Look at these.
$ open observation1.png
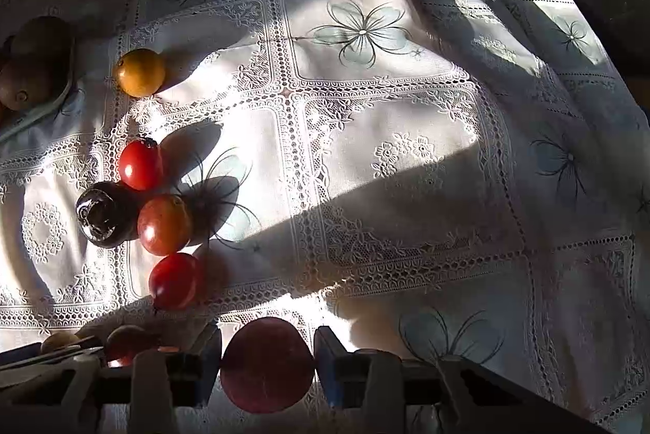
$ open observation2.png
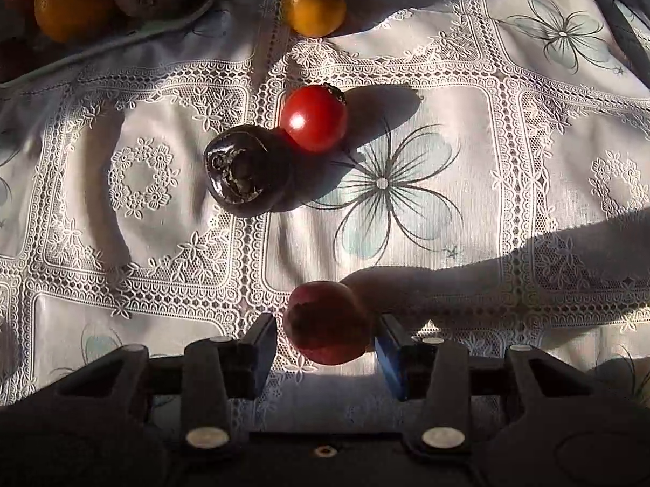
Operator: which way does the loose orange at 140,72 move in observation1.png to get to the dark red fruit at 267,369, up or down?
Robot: down
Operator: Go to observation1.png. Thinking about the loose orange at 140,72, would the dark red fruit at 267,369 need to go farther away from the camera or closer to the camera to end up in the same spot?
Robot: farther
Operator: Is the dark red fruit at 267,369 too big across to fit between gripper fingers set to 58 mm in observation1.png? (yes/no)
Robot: No
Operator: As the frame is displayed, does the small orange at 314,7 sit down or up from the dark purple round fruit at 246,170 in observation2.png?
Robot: up
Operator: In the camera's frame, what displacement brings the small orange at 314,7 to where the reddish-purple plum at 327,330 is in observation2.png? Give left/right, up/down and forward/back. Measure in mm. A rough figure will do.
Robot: 8 to the right, then 167 down, then 45 back
